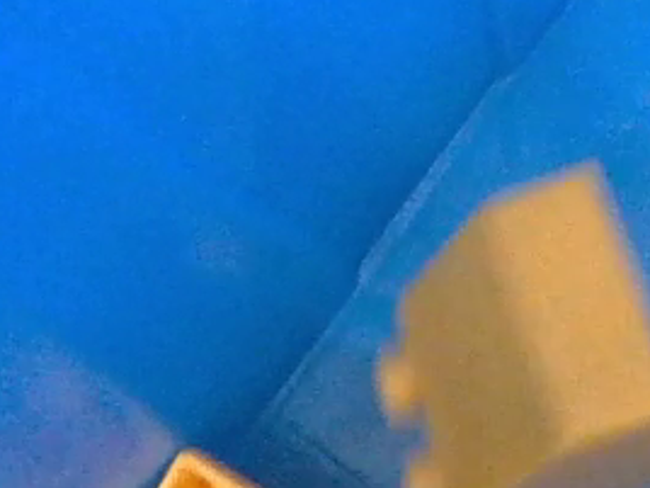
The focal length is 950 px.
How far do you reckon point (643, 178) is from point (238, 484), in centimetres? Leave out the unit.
7.1
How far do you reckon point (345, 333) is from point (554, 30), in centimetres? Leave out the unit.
5.4
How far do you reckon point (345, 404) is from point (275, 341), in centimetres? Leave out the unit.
1.6
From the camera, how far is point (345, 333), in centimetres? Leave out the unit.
14.1
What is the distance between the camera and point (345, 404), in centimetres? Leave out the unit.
13.9
